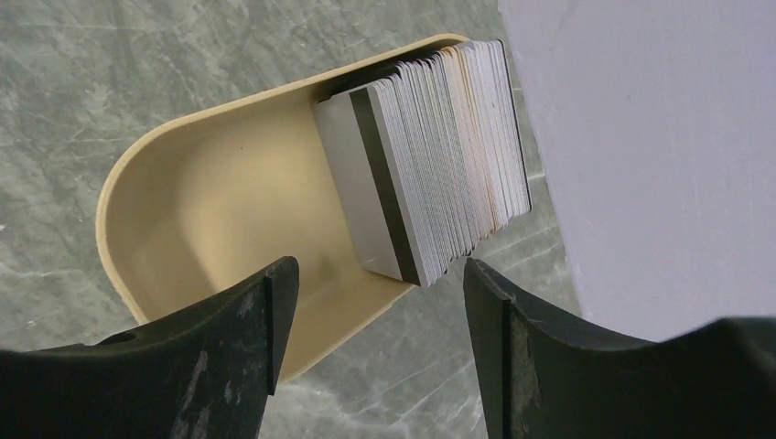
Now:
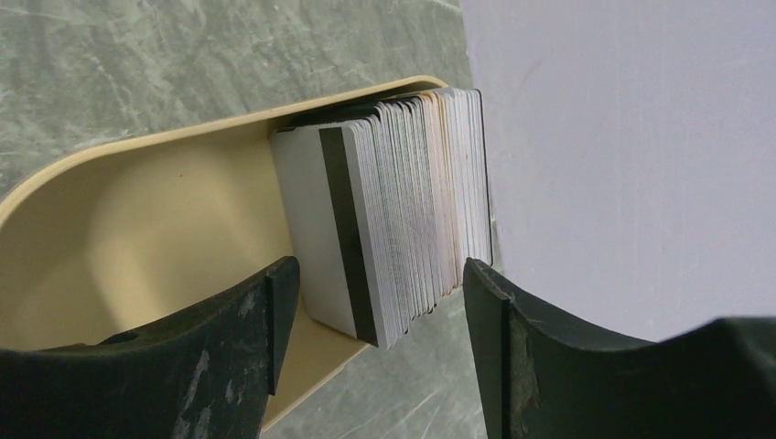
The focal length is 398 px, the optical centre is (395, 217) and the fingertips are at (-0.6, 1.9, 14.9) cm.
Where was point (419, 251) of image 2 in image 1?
[452, 199]
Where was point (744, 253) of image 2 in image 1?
out of view
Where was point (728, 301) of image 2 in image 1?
out of view
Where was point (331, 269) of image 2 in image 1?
[375, 222]
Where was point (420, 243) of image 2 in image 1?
[452, 192]
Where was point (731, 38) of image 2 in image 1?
out of view
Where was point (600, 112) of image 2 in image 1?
[643, 49]
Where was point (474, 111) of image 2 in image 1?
[497, 60]
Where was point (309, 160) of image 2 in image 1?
[345, 125]
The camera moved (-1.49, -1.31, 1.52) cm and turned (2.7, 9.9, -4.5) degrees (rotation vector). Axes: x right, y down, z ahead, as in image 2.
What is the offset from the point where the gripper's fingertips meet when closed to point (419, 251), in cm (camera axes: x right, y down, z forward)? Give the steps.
Same point in image 1: (452, 199)
Lens distortion: small
Corrected for the turn = (452, 199) rotated by (-2.7, -9.9, 4.5) degrees = (383, 220)
Parallax in x = 383 - 419 = -36 px
Pixels from centre = 383 - 395 = -12 px
Depth = (focal length * move right - pixels from centre * move ahead) / parallax = (398 * (-1.49) - (-12) * 1.52) / (-36) = (-593.02 - (-18.24)) / (-36) = -574.78 / (-36) = 16.0 cm
Right of the camera = (x - centre x) * depth / focal length = (419 - 395) * 16.0 / 398 = 1.0 cm
Down from the camera = (y - centre y) * depth / focal length = (251 - 217) * 16.0 / 398 = 1.4 cm
Offset = (right, down, depth) - fingertips = (1.0, 1.4, 16.0) - (-0.6, 1.9, 14.9) = (1.6, -0.5, 1.1) cm
Between the fingers? maybe
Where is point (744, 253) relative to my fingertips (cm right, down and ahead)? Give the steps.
Same point in image 1: out of view, so can't triangulate
Estimated depth: about 21.3 cm
Right of the camera: about 19.0 cm
Down from the camera: about 2.0 cm
Offset = (right, down, depth) - fingertips = (19.0, 2.0, 21.3) - (-0.6, 1.9, 14.9) = (19.6, 0.1, 6.4) cm
Between the fingers? no
